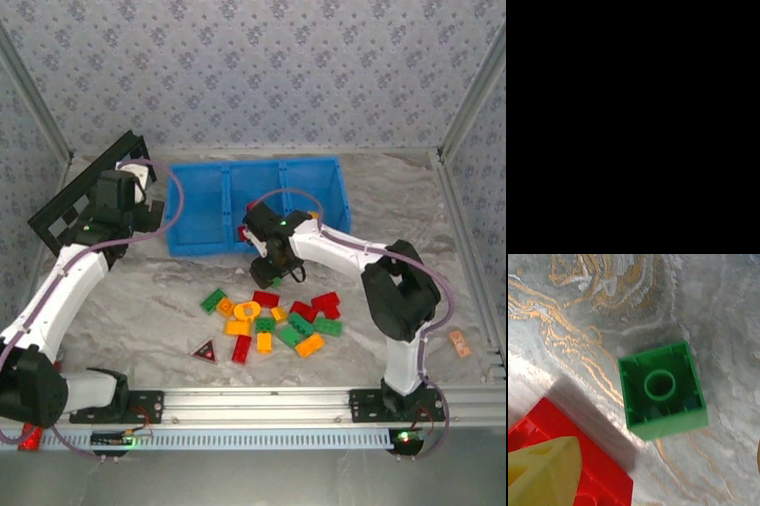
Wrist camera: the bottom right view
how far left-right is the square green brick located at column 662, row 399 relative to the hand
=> 0.003m to the left, roughly.
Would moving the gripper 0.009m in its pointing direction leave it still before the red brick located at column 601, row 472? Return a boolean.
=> True
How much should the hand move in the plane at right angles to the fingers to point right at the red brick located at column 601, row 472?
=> That's 0.031m to the left and 0.036m down.
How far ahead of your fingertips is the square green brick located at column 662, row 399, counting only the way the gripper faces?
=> Approx. 0.025m.
